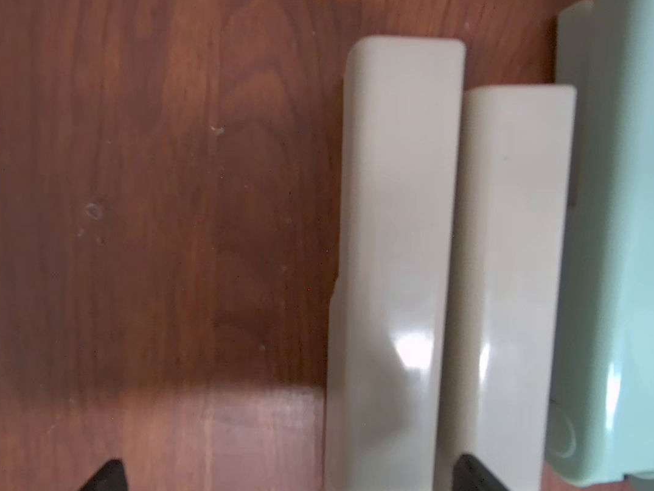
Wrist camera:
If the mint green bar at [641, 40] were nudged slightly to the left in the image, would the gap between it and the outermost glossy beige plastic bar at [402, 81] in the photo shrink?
yes

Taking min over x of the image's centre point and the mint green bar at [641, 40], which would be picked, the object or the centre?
the centre

